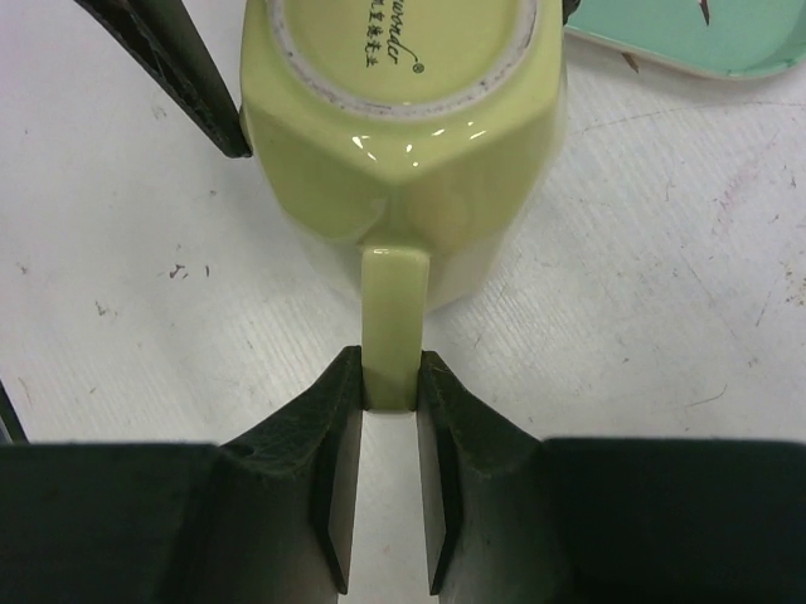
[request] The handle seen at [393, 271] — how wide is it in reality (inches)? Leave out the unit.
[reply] 0.6
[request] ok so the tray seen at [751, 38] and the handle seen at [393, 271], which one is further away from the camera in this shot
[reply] tray
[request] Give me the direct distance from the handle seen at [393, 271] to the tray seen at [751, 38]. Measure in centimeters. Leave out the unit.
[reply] 21.7
